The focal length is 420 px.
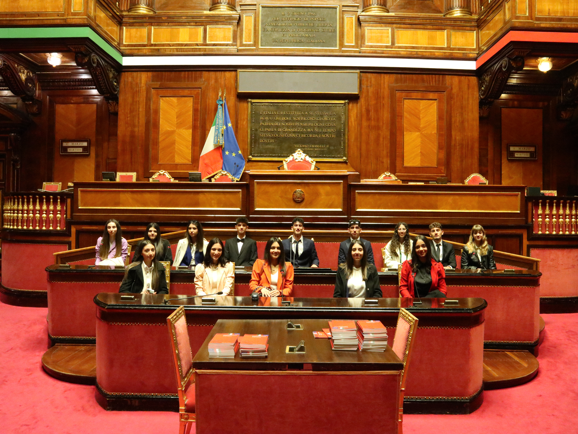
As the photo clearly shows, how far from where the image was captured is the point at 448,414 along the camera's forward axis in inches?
119

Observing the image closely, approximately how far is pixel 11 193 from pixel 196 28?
4450mm

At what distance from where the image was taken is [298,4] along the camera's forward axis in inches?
324

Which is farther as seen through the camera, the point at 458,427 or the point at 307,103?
the point at 307,103

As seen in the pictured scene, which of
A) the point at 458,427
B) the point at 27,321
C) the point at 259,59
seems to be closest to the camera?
the point at 458,427

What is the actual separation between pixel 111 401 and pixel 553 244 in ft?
20.2

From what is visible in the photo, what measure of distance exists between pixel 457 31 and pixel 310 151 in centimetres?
366

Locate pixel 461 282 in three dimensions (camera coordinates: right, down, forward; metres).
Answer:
(1.70, 0.64, 4.18)

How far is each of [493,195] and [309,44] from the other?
4470 mm

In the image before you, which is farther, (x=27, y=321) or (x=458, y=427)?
(x=27, y=321)

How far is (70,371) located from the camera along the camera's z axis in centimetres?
359

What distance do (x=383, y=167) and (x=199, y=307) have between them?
5.97 metres

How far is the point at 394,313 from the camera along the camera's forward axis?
294 centimetres

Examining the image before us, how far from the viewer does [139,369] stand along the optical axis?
120 inches

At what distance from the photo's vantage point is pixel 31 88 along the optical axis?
8152 millimetres

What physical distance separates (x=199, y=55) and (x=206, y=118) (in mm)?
1238

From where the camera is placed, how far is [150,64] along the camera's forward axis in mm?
8193

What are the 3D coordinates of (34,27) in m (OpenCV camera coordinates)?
(-3.99, -2.97, 6.65)

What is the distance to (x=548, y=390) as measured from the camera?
11.4 ft

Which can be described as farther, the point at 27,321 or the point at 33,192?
the point at 33,192

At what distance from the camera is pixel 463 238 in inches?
241

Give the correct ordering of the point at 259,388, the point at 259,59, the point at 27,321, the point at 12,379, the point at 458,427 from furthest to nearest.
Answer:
the point at 259,59 → the point at 27,321 → the point at 12,379 → the point at 458,427 → the point at 259,388

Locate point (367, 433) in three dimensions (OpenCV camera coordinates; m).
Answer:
(0.37, 1.03, 2.02)
